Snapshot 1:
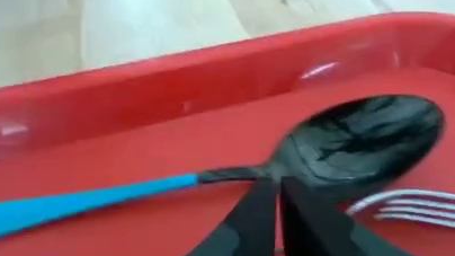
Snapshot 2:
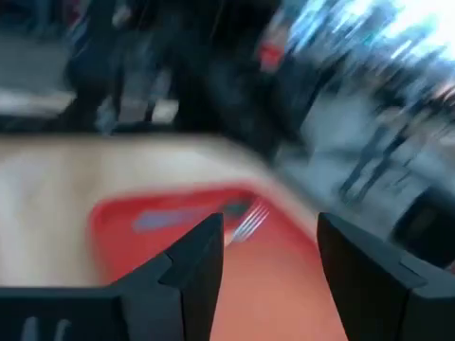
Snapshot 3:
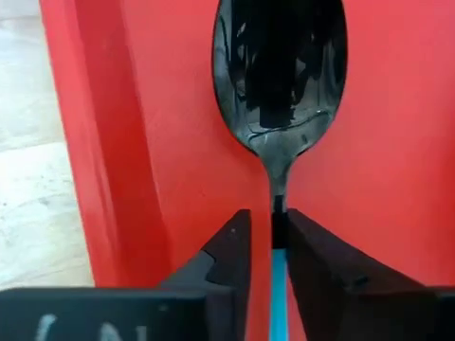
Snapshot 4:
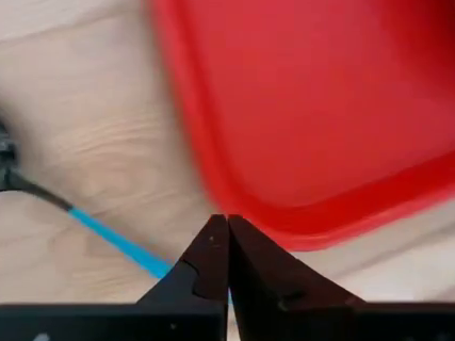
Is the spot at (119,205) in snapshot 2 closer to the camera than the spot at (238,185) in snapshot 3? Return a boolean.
false
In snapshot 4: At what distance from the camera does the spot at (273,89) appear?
8.0 inches
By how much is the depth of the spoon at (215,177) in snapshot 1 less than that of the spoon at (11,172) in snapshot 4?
1.0 inches
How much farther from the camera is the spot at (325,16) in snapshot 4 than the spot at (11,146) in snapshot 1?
2.2 inches
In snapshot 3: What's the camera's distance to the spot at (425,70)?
5.3 inches
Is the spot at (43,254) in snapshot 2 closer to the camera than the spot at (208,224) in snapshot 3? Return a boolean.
false
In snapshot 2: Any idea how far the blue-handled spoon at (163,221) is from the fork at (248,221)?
5.8 inches
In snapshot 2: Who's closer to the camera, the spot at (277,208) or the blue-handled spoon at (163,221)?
the blue-handled spoon at (163,221)
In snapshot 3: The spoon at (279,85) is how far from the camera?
3.7 inches
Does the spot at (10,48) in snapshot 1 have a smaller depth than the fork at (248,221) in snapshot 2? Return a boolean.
true
